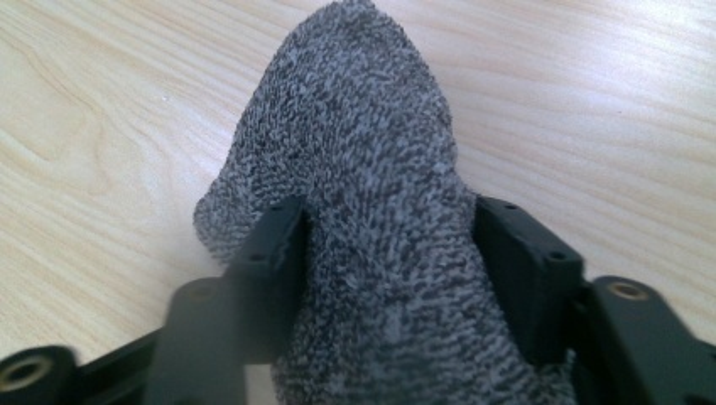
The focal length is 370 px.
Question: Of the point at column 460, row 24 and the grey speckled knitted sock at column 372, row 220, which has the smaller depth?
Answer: It looks like the grey speckled knitted sock at column 372, row 220 is nearer.

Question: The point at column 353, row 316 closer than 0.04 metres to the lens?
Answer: No

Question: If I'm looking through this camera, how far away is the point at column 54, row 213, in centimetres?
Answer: 14.2 centimetres.

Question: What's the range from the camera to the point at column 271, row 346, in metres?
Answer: Approximately 0.070 metres.

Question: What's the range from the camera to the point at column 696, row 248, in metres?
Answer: I'd say 0.122 metres.

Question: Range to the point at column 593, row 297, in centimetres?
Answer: Around 6.3 centimetres.

